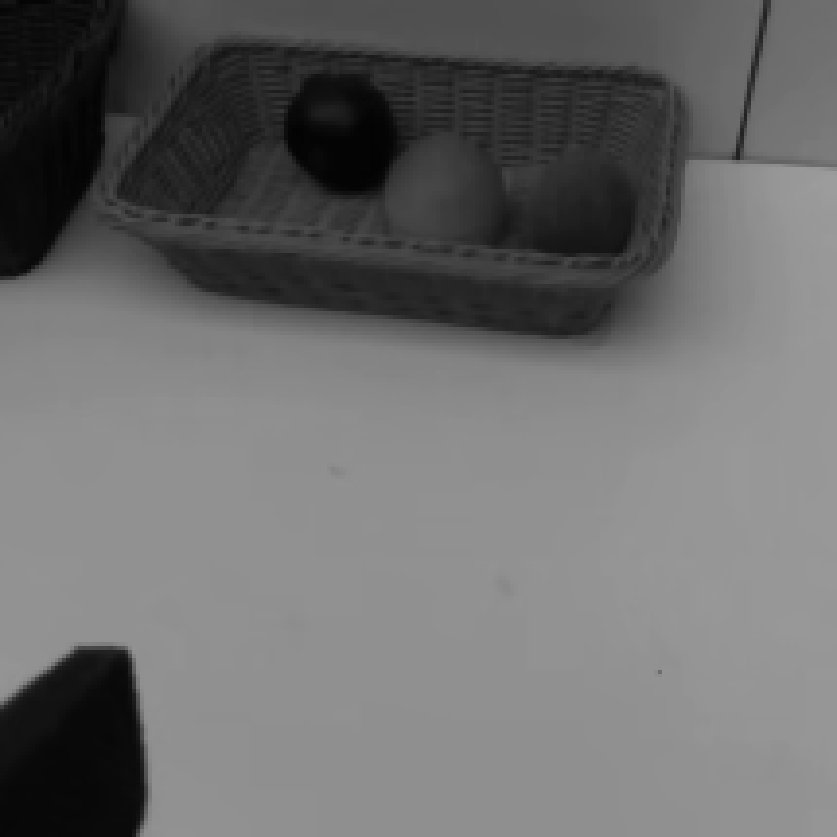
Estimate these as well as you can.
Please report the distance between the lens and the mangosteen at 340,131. In camera coordinates, the mangosteen at 340,131 has a depth of 595 millimeters.
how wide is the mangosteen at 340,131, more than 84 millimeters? No.
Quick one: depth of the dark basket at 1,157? The depth of the dark basket at 1,157 is 527 millimeters.
